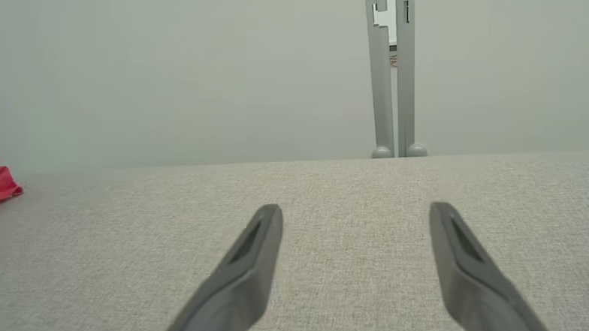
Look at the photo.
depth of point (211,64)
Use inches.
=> Approximately 29.3 in.
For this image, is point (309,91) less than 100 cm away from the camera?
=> yes
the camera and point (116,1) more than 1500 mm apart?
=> no
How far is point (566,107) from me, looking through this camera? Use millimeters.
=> Estimated at 612 mm.
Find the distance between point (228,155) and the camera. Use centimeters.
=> It's roughly 83.0 cm from the lens.
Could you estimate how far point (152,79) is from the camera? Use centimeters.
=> I'd say 78.7 cm.
